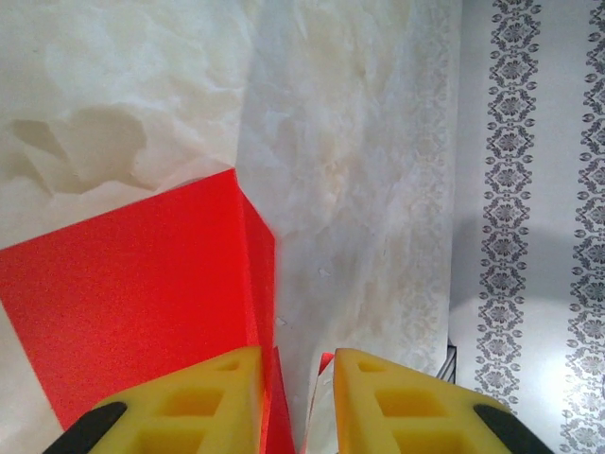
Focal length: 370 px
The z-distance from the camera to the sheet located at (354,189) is 27.8 cm.
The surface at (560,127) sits 58.5 cm from the camera.
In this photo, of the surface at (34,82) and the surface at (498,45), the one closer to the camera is the surface at (34,82).
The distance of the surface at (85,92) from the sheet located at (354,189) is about 19.9 cm.
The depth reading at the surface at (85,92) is 11.2 cm.
